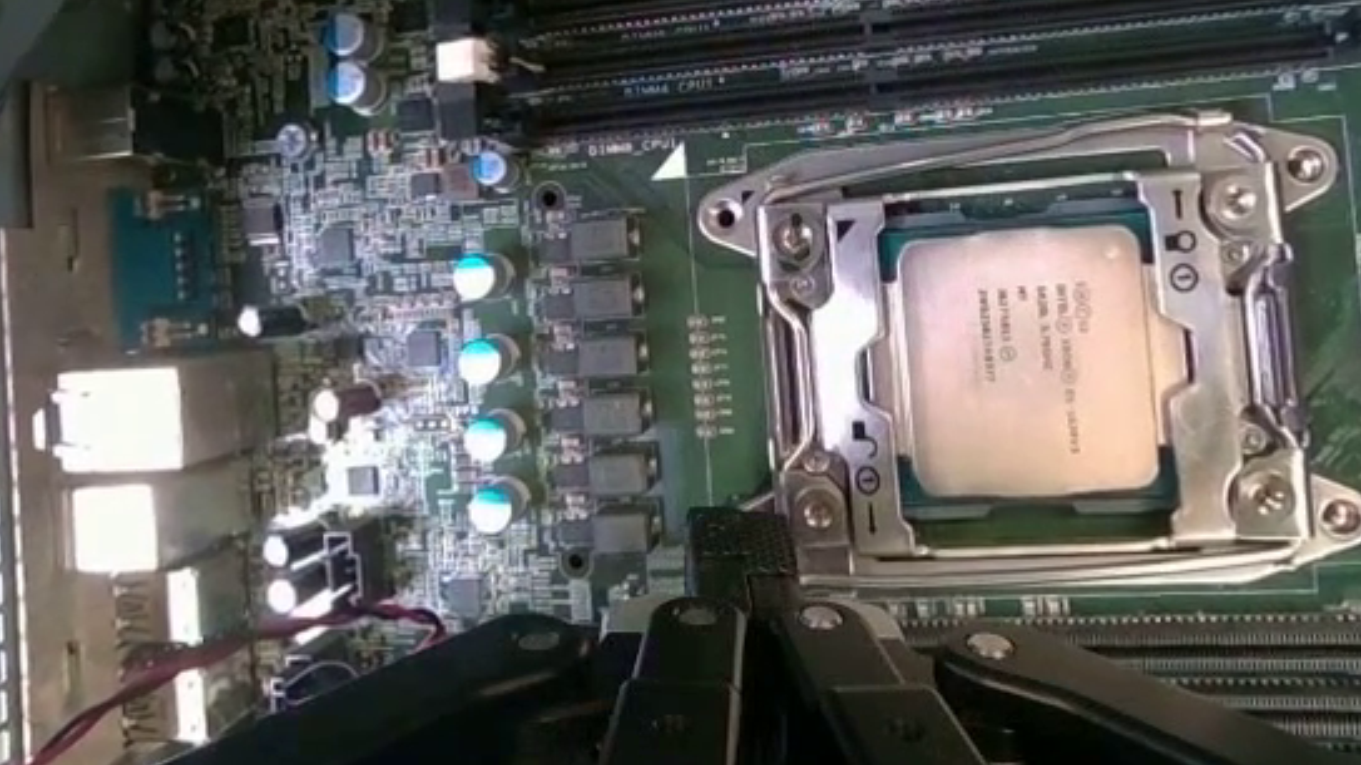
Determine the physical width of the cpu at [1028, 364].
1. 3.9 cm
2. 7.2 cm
1.
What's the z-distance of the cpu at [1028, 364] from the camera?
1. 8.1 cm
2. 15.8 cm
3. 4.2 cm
2.
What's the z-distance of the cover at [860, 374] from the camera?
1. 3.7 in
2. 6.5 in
2.
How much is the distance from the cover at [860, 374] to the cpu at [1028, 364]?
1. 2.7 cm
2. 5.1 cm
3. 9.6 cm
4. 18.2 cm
1.
